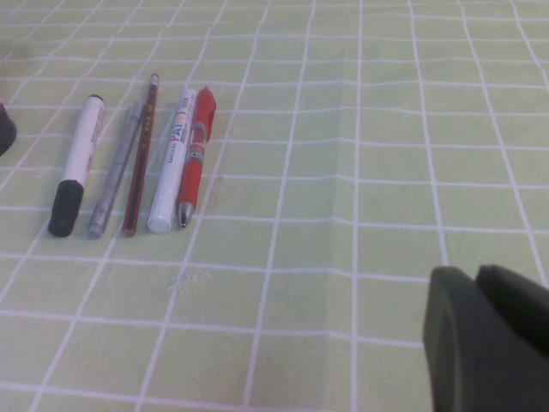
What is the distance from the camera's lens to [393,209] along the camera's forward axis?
31.7cm

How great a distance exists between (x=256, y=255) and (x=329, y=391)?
0.091m

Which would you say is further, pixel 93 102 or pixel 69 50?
pixel 69 50

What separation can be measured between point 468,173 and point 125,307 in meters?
0.227

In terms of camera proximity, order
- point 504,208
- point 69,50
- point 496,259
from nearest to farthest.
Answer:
point 496,259 < point 504,208 < point 69,50

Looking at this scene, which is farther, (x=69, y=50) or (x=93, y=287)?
(x=69, y=50)

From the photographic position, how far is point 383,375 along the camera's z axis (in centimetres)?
23.9

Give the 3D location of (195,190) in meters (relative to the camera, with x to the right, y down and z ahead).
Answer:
(-0.047, -0.014, 0.332)

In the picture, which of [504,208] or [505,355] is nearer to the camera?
[505,355]

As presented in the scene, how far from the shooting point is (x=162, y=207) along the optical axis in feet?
1.040

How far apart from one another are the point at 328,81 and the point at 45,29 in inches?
12.58

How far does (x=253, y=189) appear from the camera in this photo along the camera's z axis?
340 mm

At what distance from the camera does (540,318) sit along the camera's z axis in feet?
0.298

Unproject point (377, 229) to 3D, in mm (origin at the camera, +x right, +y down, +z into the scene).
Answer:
(65, 10, 306)

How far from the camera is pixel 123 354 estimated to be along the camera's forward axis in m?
0.257

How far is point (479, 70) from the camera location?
0.427 metres

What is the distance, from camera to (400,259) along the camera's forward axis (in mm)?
288

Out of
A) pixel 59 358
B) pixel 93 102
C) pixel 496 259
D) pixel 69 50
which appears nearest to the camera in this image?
pixel 59 358

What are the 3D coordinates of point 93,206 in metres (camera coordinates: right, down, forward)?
(-0.114, -0.004, 0.340)

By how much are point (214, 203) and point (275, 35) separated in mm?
238

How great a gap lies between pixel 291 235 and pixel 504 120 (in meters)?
0.188

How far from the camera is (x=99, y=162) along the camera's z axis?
0.373 m

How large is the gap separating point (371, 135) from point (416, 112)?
0.045 metres
